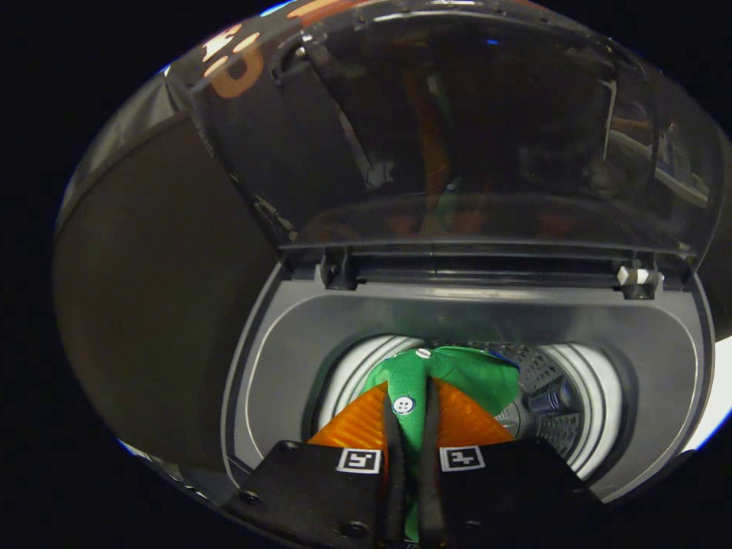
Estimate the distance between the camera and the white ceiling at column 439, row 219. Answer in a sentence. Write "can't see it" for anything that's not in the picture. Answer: can't see it
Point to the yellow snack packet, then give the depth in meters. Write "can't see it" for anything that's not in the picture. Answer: can't see it
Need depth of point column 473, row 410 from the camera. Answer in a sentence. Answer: Point column 473, row 410 sits about 0.094 meters away.
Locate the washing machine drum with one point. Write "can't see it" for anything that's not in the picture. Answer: column 573, row 396
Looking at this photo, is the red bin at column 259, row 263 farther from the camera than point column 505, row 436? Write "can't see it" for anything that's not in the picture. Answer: can't see it
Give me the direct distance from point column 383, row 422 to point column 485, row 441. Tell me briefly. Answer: Roughly 0.048 meters in a straight line.
